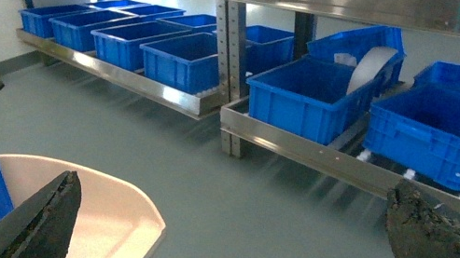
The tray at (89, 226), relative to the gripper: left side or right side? Left
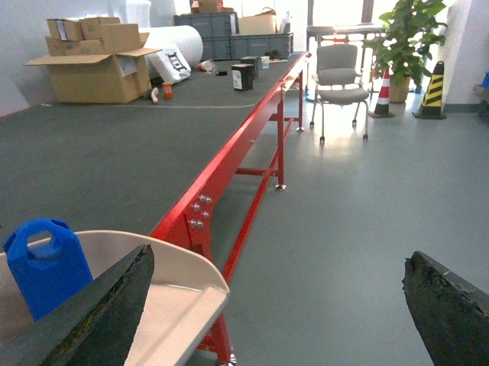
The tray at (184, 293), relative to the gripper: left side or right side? Left
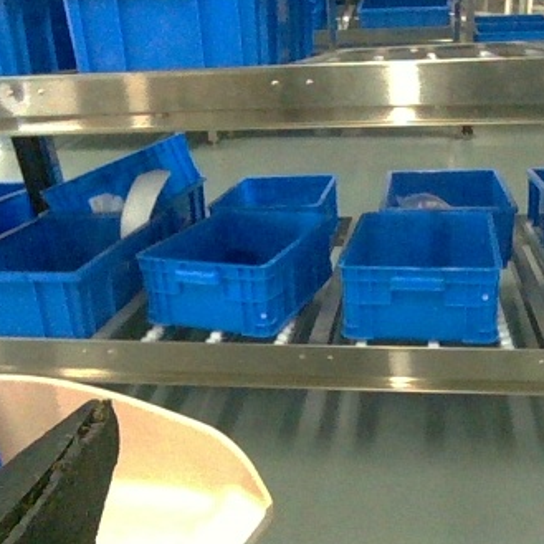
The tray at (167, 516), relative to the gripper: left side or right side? Left
